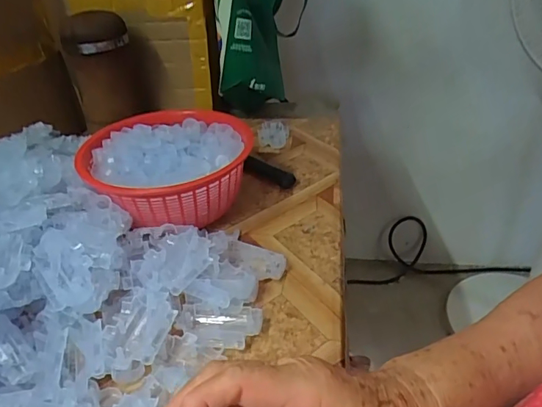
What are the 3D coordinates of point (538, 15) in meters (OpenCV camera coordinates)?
(0.420, -0.294, 0.744)

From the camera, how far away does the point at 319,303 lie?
41.7 cm

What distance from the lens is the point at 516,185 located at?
141.5 centimetres

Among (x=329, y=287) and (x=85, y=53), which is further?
(x=85, y=53)

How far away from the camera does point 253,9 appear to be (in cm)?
63.7

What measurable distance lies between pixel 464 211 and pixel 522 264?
10.18 inches

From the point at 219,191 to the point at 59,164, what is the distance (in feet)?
0.586

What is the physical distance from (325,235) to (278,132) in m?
0.255

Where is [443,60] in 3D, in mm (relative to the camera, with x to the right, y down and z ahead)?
(433, -358, 1189)

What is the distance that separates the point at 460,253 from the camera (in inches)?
59.04

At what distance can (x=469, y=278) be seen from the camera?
4.683 ft

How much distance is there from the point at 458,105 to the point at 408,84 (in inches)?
7.94

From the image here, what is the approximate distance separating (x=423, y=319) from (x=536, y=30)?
95.5cm

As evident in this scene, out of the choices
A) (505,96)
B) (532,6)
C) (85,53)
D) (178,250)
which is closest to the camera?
(178,250)

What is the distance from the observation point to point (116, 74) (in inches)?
28.59

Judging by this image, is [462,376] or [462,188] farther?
[462,188]

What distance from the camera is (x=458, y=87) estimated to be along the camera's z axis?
1.261 m

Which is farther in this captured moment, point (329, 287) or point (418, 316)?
point (418, 316)

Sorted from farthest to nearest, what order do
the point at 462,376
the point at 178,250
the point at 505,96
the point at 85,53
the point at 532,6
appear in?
the point at 505,96 → the point at 532,6 → the point at 85,53 → the point at 178,250 → the point at 462,376

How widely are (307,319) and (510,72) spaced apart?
1172mm

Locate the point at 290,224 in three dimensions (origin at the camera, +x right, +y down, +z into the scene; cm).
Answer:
(2.1, 2.3, 52.1)

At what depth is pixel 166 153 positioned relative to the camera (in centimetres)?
55.9

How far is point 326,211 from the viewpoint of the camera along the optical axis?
53.4 cm
